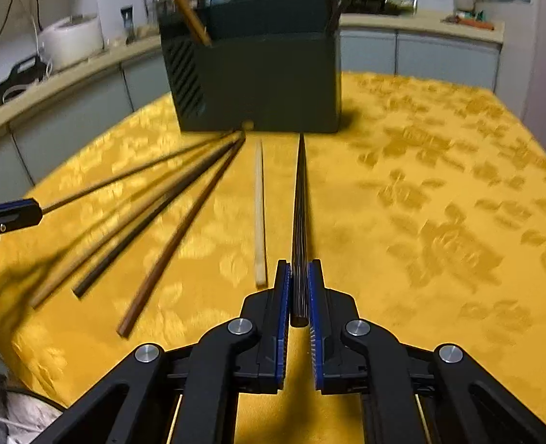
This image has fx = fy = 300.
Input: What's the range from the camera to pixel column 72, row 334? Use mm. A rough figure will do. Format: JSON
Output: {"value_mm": 157}
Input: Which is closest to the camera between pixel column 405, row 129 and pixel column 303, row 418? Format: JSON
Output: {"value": "pixel column 303, row 418"}
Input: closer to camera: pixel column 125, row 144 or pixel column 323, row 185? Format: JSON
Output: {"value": "pixel column 323, row 185"}
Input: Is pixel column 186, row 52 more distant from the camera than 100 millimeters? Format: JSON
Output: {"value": true}
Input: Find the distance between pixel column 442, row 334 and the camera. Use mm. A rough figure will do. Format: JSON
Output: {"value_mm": 134}
